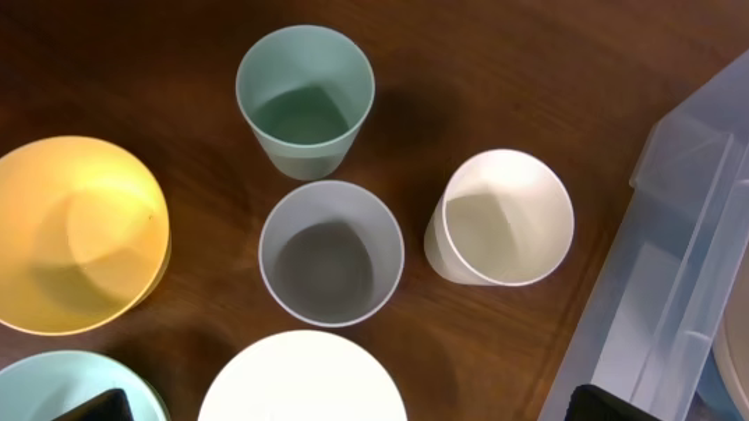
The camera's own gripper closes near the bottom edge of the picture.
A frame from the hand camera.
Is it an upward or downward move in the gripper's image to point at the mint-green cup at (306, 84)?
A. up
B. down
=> A
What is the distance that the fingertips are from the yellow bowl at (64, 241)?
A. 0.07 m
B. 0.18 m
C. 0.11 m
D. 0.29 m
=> D
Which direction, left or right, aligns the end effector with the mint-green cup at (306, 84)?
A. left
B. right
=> A
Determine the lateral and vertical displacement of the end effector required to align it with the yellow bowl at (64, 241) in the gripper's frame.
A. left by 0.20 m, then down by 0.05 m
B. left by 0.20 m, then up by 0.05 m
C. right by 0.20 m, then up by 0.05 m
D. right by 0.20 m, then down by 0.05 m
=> A
